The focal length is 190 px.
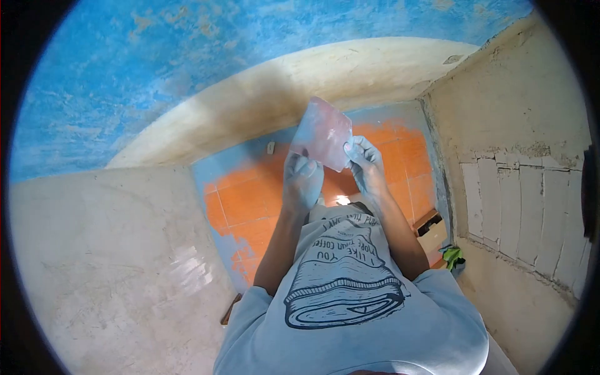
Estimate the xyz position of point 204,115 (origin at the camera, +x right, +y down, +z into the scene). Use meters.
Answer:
(-0.443, -0.352, 0.729)

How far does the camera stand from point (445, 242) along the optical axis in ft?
4.94

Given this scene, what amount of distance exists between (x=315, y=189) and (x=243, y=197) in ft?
4.48

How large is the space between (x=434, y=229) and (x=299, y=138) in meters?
1.58

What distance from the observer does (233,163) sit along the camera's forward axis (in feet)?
5.04

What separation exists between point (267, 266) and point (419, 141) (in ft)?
5.22

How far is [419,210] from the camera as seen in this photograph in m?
1.47

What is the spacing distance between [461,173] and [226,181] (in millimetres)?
1973

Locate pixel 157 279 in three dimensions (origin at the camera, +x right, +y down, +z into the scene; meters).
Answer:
(-0.940, 0.554, 0.882)

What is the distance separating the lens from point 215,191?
5.171ft

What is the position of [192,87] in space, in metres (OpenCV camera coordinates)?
(-0.367, -0.352, 0.489)

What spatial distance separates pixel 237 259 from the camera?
1665 mm

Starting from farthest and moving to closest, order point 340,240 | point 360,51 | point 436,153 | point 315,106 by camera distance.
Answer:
1. point 436,153
2. point 360,51
3. point 340,240
4. point 315,106

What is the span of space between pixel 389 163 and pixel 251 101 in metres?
1.20

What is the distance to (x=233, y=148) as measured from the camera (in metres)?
1.50

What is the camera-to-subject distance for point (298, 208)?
352mm

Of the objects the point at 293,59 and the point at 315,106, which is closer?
the point at 315,106

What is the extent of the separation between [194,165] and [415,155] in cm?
193.5

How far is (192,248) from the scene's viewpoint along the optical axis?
1311 mm

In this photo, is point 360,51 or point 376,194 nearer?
point 376,194

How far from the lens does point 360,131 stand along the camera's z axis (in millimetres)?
1480

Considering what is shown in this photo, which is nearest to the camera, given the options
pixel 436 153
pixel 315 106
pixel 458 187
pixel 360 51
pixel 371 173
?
pixel 315 106

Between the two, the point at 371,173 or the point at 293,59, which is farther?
the point at 293,59
